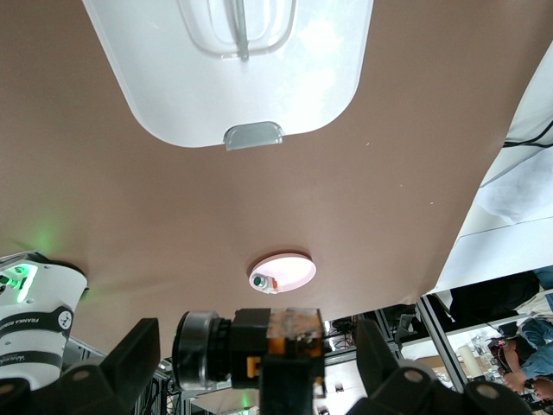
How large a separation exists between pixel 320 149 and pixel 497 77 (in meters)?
0.319

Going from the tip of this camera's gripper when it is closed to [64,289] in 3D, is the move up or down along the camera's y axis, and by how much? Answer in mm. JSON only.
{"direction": "down", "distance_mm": 104}

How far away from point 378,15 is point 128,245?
0.640m

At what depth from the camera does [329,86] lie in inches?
13.60

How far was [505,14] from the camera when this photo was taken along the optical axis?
0.482m

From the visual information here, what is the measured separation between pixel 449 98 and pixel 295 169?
0.979 ft

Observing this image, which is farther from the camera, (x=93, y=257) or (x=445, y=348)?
(x=445, y=348)

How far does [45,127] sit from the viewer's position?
0.487 metres

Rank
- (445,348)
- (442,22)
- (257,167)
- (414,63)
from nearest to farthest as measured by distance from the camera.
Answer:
(442,22), (414,63), (257,167), (445,348)

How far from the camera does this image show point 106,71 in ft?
1.451

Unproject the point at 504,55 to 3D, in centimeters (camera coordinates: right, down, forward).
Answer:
(36.1, -25.0, 53.3)

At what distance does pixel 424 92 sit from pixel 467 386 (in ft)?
1.834

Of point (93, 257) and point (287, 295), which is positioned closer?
point (93, 257)

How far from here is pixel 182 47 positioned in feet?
0.960

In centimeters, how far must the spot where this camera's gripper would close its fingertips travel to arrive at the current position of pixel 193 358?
3.9

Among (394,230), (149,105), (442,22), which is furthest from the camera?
(394,230)

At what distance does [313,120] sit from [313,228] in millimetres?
461

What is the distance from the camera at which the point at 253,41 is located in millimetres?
300

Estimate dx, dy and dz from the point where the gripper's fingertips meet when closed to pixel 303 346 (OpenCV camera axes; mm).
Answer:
(22, 3, -2)

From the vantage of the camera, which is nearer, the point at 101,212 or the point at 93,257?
the point at 101,212

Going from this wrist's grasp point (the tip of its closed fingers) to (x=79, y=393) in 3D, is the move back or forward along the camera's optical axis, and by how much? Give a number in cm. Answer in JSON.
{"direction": "back", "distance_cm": 6.8}

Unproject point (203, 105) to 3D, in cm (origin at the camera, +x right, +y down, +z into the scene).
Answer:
(-7.6, -10.6, 33.7)

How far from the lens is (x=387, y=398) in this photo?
0.091 m

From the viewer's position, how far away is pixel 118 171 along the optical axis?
573 millimetres

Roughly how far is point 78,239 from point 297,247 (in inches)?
19.49

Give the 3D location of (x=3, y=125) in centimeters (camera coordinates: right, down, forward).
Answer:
(-39.4, -12.2, 47.5)

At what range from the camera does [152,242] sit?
29.02 inches
